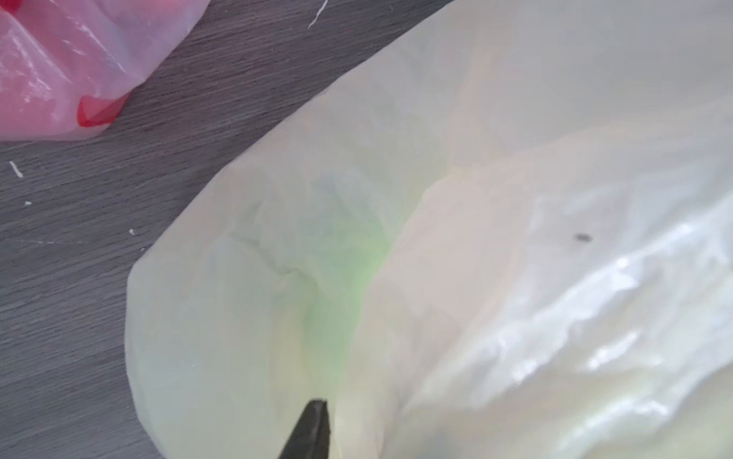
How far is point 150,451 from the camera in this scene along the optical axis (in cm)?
20.4

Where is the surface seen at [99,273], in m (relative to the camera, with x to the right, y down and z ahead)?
(-0.148, 0.023, 0.197)

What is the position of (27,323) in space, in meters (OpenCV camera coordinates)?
(-0.185, 0.048, 0.194)

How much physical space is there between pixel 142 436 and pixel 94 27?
0.20 m

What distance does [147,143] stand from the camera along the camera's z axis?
19.7 cm

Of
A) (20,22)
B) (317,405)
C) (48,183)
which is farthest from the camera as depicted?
(48,183)

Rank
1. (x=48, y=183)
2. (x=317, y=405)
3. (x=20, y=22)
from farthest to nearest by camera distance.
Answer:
1. (x=48, y=183)
2. (x=20, y=22)
3. (x=317, y=405)

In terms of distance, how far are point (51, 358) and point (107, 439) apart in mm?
52

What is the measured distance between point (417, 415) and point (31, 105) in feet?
0.63

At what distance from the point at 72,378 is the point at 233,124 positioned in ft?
0.52

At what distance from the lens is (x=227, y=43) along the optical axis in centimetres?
19.9

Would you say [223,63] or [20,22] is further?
[223,63]

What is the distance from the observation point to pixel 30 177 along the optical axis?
19.2 cm

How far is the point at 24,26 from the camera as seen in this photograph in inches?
4.93

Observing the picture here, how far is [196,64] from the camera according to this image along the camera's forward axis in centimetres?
19.8

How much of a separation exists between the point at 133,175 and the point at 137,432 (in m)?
0.14

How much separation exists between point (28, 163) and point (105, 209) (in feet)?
0.15

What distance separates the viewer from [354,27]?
0.21 meters

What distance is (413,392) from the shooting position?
6.02 inches

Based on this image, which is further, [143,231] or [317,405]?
[143,231]

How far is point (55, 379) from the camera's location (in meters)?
0.20

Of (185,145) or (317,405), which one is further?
(185,145)

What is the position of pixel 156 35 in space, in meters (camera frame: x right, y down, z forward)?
(-0.094, -0.082, 0.158)
